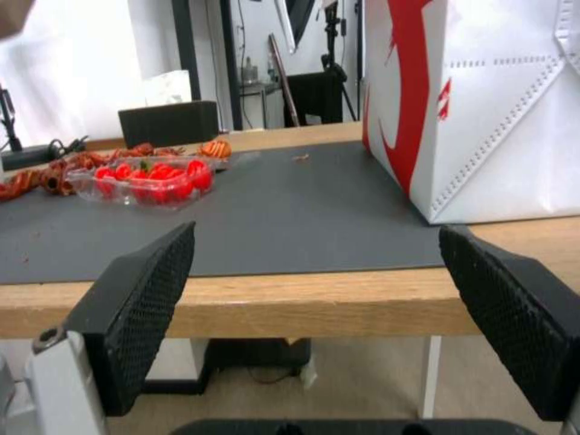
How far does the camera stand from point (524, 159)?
0.739 feet

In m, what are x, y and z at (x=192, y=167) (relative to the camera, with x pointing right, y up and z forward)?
(-0.127, 0.051, 0.375)

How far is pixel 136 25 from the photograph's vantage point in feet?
2.628

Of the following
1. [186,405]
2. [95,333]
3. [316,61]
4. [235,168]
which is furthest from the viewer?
[316,61]

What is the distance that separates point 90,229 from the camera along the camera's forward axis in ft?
1.071

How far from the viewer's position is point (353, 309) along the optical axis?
7.03 inches

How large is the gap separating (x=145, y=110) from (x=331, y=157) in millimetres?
517

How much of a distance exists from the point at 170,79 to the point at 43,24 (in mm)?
392

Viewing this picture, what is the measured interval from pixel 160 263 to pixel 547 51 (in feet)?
0.899

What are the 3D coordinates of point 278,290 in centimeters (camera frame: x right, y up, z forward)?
(-0.9, -3.5, 19.5)

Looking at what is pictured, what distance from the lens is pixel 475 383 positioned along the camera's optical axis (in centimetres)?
106.2

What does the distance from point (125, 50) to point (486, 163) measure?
0.871 metres

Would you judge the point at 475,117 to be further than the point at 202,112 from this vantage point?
No

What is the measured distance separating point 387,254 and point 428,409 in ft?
3.079

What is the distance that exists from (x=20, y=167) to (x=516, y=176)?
95.3 centimetres

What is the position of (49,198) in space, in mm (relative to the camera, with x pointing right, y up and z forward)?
(-371, 25, 446)

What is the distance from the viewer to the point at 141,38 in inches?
32.32

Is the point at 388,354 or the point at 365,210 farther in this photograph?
the point at 388,354

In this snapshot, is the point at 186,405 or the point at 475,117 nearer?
the point at 475,117

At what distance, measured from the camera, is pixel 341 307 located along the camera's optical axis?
179mm

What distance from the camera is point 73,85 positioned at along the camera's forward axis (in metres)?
0.835

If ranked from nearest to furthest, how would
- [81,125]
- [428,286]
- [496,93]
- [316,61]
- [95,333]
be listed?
[95,333], [428,286], [496,93], [81,125], [316,61]

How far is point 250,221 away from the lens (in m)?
0.293
